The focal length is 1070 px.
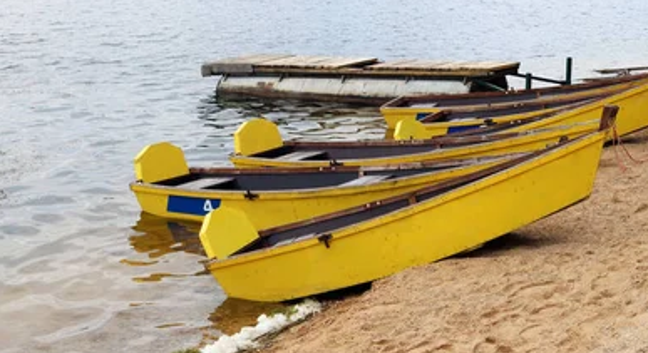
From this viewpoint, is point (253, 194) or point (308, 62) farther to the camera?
point (308, 62)

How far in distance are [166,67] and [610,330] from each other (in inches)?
1029

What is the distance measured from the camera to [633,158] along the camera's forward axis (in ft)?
46.4

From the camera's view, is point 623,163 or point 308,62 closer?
point 623,163

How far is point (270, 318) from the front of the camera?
32.3 feet

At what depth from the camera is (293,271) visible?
401 inches

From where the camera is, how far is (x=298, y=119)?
2285 cm

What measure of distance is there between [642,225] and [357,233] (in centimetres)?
274

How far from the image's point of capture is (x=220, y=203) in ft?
44.1

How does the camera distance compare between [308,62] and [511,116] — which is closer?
[511,116]

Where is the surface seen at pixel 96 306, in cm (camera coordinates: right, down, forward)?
(-238, 137, 1125)

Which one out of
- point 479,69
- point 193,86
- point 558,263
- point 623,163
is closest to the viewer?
point 558,263

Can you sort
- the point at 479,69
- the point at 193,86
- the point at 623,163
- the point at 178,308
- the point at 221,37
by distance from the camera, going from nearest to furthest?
the point at 178,308
the point at 623,163
the point at 479,69
the point at 193,86
the point at 221,37

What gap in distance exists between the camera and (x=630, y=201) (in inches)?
445

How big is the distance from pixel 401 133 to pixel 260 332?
6.16 meters

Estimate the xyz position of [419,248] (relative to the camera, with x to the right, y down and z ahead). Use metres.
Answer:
(0.87, 0.66, 9.78)

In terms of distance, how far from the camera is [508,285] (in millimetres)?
8597

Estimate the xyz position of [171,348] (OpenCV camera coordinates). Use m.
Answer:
(-1.40, 1.58, 9.84)

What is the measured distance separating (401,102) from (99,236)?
7.10m

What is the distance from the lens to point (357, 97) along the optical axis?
23.7m

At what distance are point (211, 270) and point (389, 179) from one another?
7.57ft

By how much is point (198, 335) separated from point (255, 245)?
1088mm

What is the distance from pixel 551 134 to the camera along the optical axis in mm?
12731
